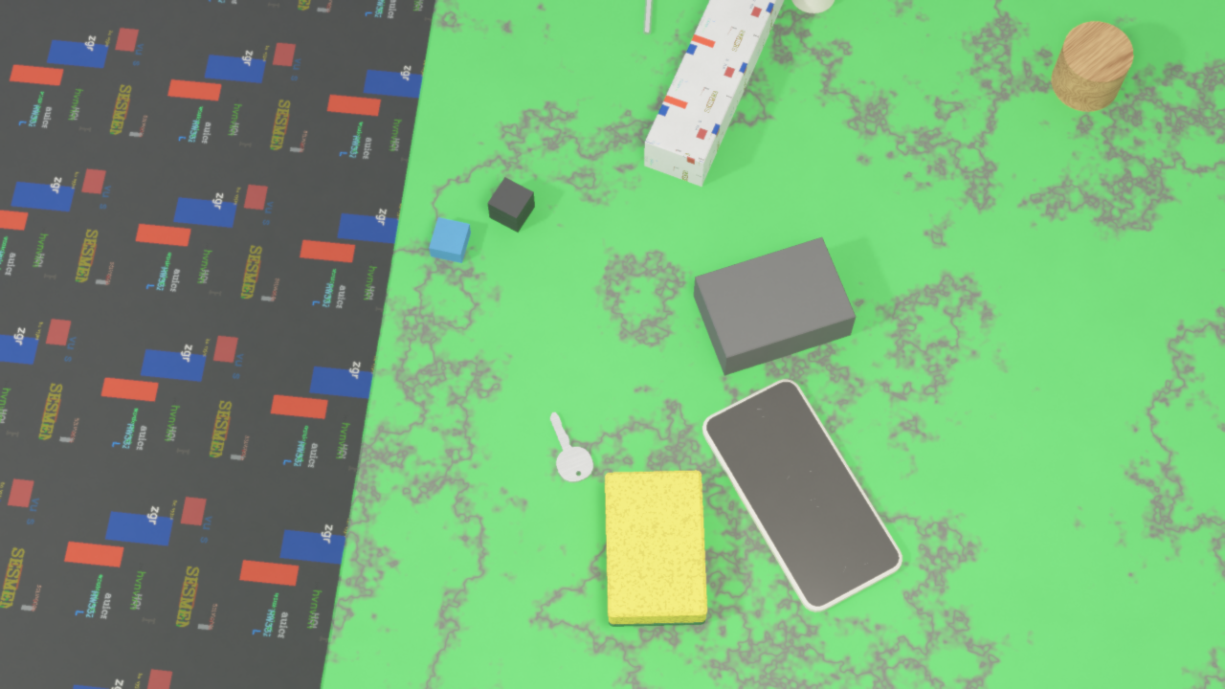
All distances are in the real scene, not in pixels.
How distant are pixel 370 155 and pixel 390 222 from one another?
0.088 metres

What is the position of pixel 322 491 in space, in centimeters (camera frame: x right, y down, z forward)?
(-30.6, 15.5, 208.2)

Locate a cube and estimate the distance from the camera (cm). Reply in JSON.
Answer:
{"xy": [511, 205], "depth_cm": 139.9}

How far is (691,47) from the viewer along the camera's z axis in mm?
1432

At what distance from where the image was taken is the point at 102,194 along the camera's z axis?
87.22 inches

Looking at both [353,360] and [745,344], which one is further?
[353,360]

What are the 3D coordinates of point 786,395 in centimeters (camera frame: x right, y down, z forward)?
(11.9, 3.5, 136.1)

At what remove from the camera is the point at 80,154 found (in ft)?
7.332

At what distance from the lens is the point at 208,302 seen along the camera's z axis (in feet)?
7.102

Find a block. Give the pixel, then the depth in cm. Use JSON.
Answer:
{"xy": [450, 240], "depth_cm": 140.0}

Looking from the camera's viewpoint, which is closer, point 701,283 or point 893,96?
point 701,283

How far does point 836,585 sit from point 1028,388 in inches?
7.84

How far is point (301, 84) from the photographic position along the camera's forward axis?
226.8cm

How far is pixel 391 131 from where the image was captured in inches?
88.35

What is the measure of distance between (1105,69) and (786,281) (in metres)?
0.284

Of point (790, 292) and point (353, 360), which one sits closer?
point (790, 292)

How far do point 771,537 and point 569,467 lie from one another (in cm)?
14.5

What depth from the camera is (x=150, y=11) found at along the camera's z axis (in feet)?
7.565

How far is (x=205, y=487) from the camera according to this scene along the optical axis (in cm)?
208.4
